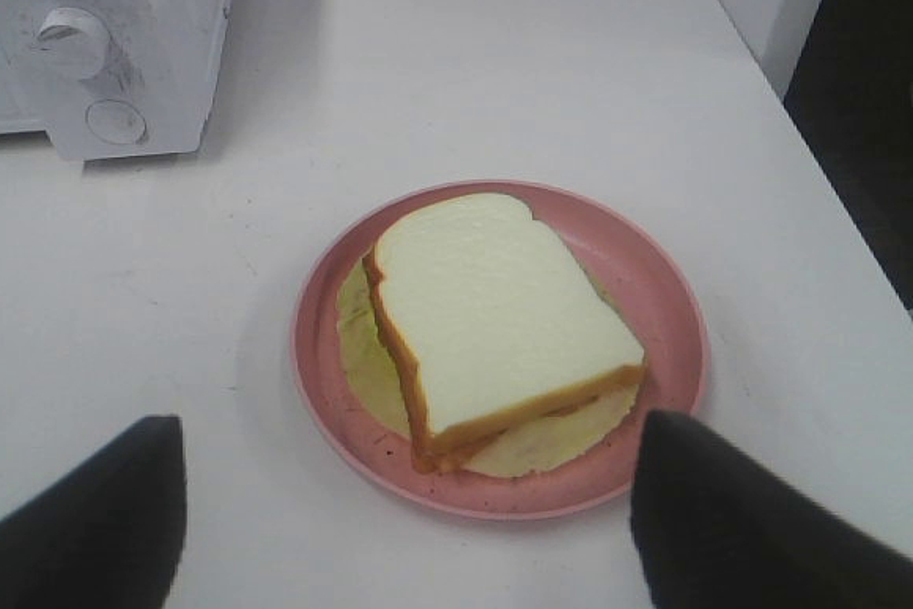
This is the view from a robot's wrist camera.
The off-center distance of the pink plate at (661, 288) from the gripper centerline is 141 millimetres right.
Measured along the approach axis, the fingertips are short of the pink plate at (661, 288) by 285 millimetres.
